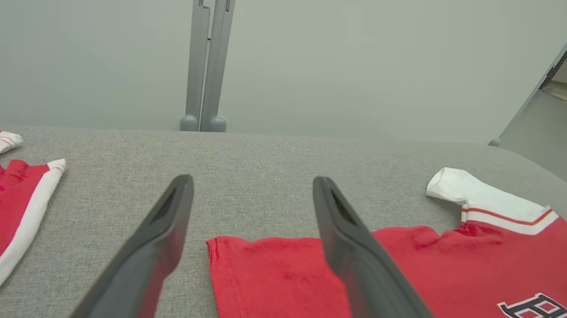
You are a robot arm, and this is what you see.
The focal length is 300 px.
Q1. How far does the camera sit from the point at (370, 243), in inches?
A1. 3.1

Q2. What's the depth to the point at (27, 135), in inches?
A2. 11.2

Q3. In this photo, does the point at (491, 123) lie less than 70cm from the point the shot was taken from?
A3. no

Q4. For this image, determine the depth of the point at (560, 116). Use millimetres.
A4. 3168

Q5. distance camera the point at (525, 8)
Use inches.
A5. 31.7

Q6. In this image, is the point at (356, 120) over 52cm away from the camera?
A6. yes

